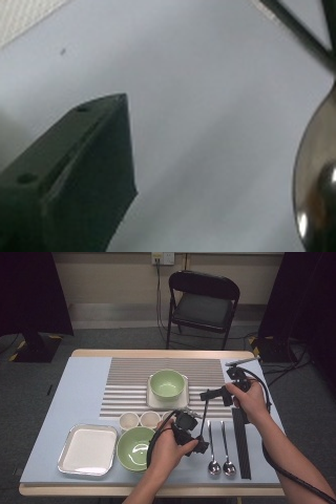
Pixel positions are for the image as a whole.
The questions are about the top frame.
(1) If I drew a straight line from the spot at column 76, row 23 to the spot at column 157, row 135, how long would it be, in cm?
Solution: 4.9
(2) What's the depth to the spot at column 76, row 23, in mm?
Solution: 161
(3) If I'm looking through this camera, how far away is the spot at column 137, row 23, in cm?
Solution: 16.2
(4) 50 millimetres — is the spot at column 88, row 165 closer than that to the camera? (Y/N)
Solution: N
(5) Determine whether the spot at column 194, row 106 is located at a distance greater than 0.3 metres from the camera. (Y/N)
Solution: N
